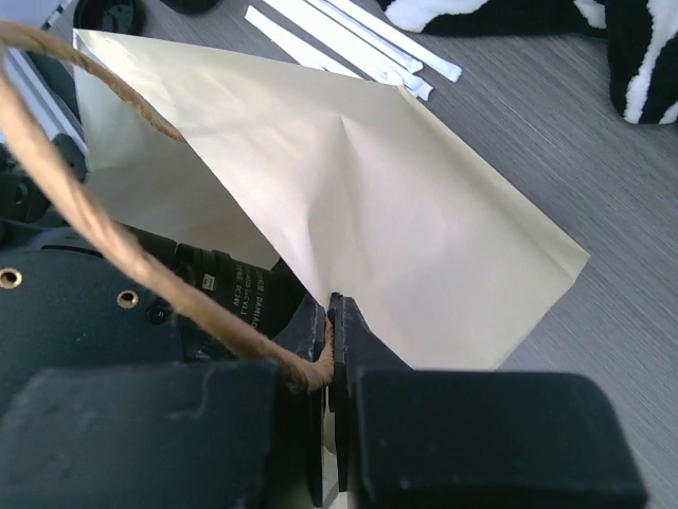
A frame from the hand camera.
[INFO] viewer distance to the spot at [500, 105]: 15.2 in
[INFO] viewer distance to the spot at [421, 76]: 16.0 in
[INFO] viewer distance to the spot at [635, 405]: 13.6 in
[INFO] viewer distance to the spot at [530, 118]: 14.9 in
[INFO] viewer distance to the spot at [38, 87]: 21.6 in
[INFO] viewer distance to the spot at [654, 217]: 13.7 in
